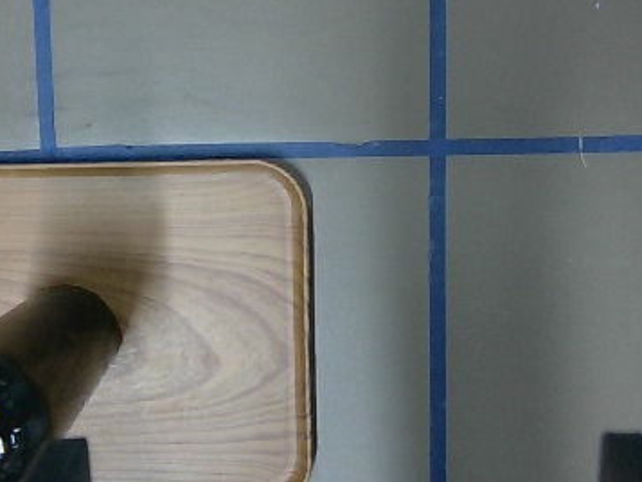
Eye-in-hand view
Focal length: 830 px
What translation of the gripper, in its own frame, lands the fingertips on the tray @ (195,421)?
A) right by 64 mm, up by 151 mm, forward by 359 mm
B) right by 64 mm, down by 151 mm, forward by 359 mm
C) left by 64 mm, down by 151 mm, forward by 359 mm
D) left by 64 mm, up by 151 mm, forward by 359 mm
C)
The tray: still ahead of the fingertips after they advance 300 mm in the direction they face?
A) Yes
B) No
A)
